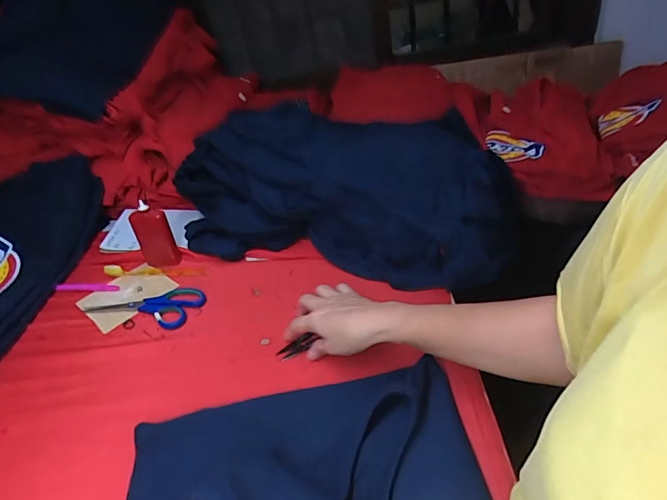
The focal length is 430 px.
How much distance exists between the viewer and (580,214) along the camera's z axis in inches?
36.56

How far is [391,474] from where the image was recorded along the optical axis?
0.405 metres

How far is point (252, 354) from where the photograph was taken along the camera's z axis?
0.559 meters

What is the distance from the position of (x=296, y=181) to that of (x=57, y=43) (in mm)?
773

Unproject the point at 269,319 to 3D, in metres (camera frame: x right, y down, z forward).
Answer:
(-0.091, 0.098, 0.603)

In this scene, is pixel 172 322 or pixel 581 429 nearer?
pixel 581 429

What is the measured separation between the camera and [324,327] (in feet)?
1.572

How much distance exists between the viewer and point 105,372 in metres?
0.559

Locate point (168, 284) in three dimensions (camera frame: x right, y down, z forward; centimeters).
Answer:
(-26.6, 5.6, 68.6)

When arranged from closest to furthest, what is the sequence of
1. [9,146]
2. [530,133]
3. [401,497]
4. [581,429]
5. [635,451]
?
1. [635,451]
2. [581,429]
3. [401,497]
4. [9,146]
5. [530,133]

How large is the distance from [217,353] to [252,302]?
0.097 meters

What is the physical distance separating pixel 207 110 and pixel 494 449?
3.208 feet

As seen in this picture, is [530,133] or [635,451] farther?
[530,133]

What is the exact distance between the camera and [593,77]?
3.597 ft

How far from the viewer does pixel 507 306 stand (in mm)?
432

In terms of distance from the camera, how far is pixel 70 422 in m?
0.504

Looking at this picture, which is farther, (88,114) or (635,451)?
(88,114)

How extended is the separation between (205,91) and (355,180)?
62.7 cm

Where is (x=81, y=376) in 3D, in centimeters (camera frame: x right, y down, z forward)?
(-32.9, 16.5, 55.7)

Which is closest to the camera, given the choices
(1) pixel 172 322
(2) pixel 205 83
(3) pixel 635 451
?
(3) pixel 635 451

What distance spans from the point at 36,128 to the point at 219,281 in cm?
50.3

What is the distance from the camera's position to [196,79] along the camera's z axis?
3.529 ft

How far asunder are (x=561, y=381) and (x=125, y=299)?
0.608 metres
